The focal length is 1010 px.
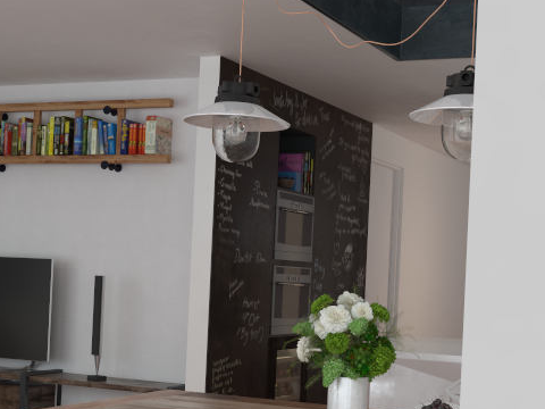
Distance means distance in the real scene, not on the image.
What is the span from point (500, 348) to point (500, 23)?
24 cm

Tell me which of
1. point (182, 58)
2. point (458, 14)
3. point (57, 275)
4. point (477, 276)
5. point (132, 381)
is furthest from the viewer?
point (57, 275)

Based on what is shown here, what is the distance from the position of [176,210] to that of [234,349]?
108 centimetres

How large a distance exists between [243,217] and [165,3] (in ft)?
5.65

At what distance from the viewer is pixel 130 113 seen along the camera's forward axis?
22.9 feet

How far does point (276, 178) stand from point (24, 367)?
2236 mm

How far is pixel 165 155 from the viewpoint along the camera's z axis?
6.65 m

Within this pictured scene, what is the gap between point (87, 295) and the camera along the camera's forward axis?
277 inches

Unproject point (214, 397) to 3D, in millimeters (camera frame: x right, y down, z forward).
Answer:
(-230, 755, 3934)

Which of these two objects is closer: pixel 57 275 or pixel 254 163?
pixel 254 163

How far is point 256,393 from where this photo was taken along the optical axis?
21.2 feet

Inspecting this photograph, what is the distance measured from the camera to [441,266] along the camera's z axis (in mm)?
9973

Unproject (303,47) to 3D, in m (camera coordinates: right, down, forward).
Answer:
(0.18, -0.88, 5.71)

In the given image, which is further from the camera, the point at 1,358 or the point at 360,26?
the point at 1,358

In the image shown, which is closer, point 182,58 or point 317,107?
point 182,58

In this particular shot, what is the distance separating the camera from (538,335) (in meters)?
0.71

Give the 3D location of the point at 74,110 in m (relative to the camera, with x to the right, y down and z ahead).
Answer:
(-1.38, -0.65, 7.20)

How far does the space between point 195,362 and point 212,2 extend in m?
2.18

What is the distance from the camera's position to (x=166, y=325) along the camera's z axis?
6.72 m

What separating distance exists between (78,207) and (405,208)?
317cm

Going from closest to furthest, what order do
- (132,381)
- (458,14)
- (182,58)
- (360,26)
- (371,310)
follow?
1. (371,310)
2. (360,26)
3. (458,14)
4. (182,58)
5. (132,381)

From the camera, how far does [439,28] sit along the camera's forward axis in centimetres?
576

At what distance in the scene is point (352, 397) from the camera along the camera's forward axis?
3.20 metres
